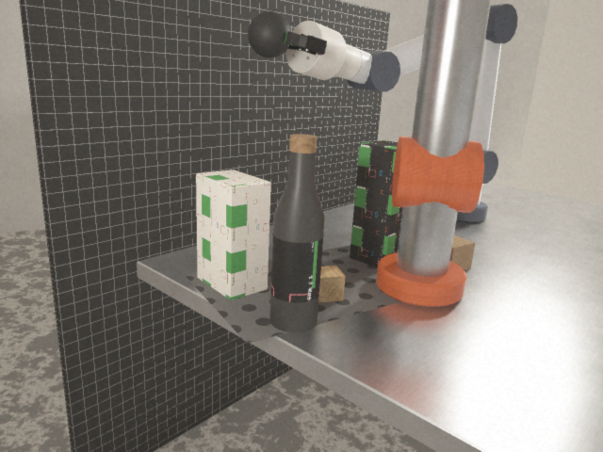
- Could you check which is nearer to the camera, the point at <230, 172> or the bottle seen at <297, 243>?
- The bottle seen at <297, 243>.
- Estimate how far from the lens the cube seen at <332, 284> is. Give it in inches. A rough figure will do.
- 26 in.
- Determine whether the point at <486, 229> is positioned farther from the camera than the ball seen at <268, 34>. Yes or no?
- Yes.
